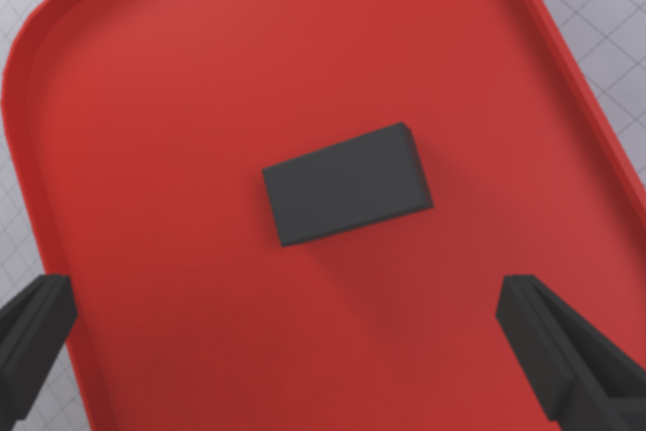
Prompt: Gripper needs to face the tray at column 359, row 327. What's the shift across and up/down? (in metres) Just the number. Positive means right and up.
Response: 0.032, -0.101

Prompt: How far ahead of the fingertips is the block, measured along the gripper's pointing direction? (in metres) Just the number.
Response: 0.112

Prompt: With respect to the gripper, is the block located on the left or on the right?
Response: right

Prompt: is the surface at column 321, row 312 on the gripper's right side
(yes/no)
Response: Yes.

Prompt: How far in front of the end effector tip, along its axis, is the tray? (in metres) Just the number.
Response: 0.103

